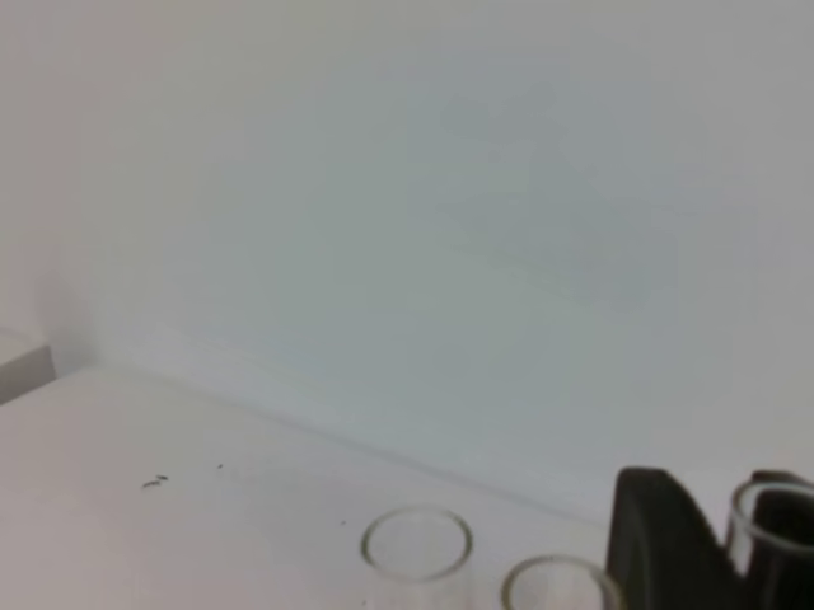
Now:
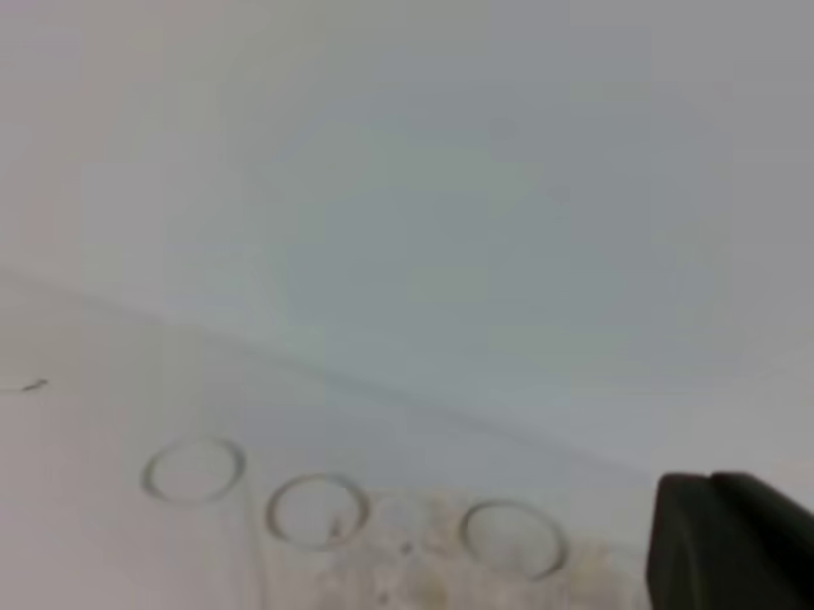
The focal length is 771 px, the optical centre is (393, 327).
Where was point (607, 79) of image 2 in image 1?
[749, 151]
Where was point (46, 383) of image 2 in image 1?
[167, 478]
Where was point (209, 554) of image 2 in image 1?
out of view
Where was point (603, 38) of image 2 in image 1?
[743, 110]
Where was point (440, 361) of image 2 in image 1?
[570, 459]
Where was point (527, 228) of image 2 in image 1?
[664, 311]
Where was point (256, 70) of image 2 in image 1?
[379, 166]
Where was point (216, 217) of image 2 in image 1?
[337, 312]
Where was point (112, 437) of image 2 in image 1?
[229, 534]
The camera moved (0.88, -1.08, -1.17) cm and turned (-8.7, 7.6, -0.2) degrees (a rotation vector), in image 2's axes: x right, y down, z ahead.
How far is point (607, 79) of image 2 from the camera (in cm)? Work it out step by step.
Same point in image 1: (749, 151)
Lens distortion: small
Without the rotation = (749, 151) rotated by (8.7, -7.6, 0.2) degrees = (645, 36)
Shift in y = 36 - 79 = -43 px
Pixels from centre = 36 - 327 = -291 px
Depth = (focal length * move down - pixels from centre * move ahead) / shift = (771 * (-1.08) - (-291) * (-1.17)) / (-43) = (-832.68 - 340.47) / (-43) = -1173.15 / (-43) = 27.3 cm
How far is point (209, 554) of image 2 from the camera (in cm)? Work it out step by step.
Same point in image 1: out of view, so can't triangulate
Estimated depth ~ 30.2 cm
